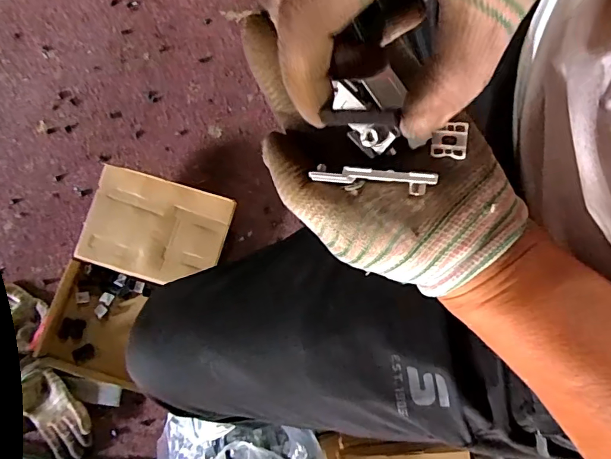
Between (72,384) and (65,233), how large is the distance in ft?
0.924

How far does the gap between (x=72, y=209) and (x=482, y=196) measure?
855 mm

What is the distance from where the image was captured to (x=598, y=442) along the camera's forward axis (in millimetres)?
211

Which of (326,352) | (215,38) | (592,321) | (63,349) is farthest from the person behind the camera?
(215,38)

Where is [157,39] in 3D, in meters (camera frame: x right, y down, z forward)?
(-0.307, -0.395, 0.954)

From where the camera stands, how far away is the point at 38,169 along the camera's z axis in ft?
2.981

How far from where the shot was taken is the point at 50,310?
831 millimetres

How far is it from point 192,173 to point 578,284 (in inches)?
30.02

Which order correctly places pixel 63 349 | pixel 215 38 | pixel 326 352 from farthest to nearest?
1. pixel 215 38
2. pixel 63 349
3. pixel 326 352

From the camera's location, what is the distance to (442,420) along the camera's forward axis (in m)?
0.306

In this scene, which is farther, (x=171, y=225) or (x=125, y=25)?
(x=125, y=25)

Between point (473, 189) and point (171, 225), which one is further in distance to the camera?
point (171, 225)

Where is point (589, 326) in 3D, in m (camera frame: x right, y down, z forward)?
(0.134, 0.046, 0.216)

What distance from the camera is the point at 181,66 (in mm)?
944

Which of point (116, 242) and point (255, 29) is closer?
point (255, 29)

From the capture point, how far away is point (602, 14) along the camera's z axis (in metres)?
0.257

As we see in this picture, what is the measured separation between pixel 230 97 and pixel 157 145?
6.92 inches

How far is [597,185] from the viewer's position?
9.26 inches

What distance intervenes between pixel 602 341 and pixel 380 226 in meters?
0.115

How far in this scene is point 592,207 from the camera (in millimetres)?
236

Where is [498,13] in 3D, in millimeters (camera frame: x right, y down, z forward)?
(73, -82, 174)

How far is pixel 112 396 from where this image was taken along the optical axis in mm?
815

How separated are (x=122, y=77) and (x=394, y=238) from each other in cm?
89.1
